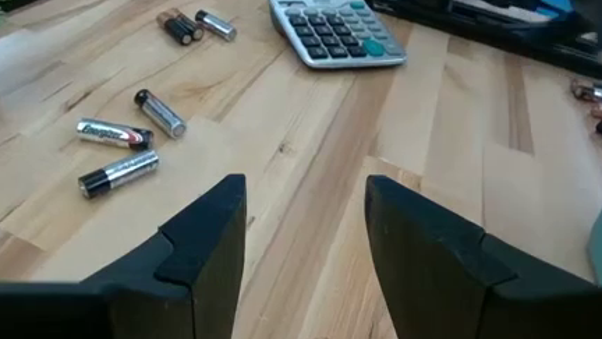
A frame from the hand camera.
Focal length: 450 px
1. In the horizontal range covered by the grey calculator @ 339,36 and the silver battery @ 166,117, is the silver battery @ 166,117 at the right or left end?
Left.
2. Which horizontal direction in the image must a gripper holding the grey calculator @ 339,36 go to deliver it to the silver battery @ 166,117, left or right?
Left.
3. If each object's y is its pixel distance from the top edge of the image, which is nearer zero, the silver battery @ 166,117 or the grey calculator @ 339,36?
The grey calculator.
